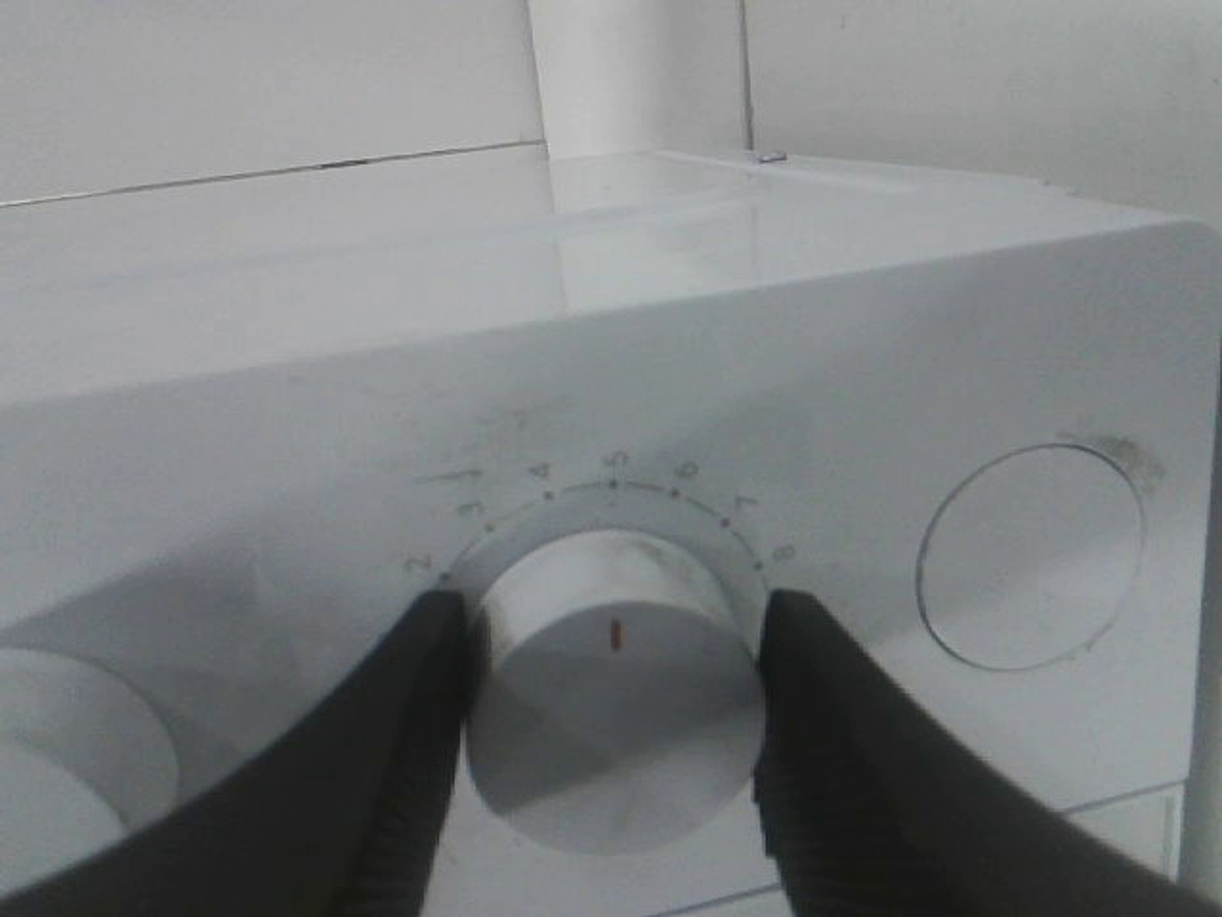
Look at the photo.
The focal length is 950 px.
Input: is the round button at 1033,545 thinner than 0.02 m across
True or false?
Output: False.
Input: Range to the round button at 1033,545? Tell me briefly.
Output: From the lens, the round button at 1033,545 is about 0.126 m away.
